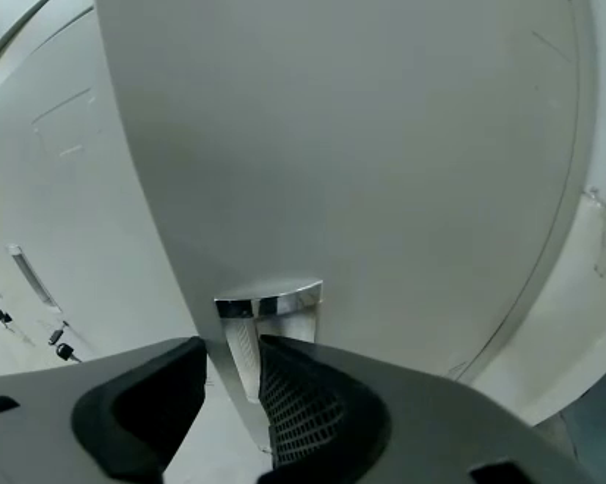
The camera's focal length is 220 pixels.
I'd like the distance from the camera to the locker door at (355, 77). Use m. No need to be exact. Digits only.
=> 0.09
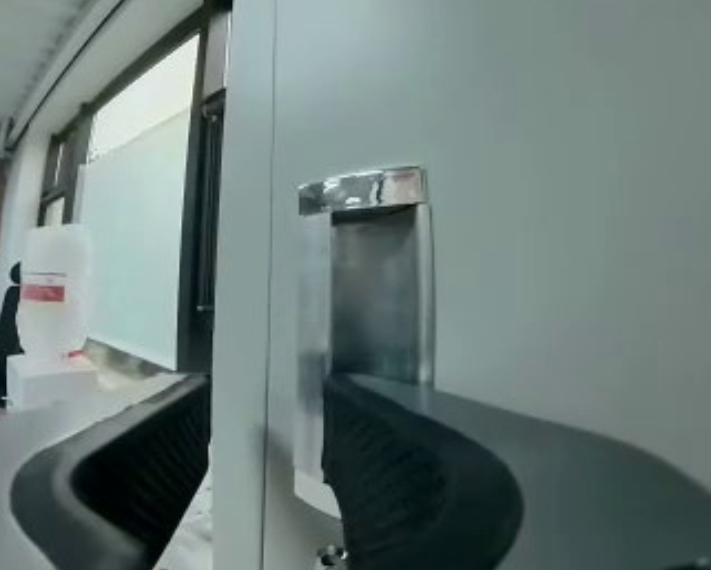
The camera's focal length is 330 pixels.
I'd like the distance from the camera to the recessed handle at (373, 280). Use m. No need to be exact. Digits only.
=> 0.11
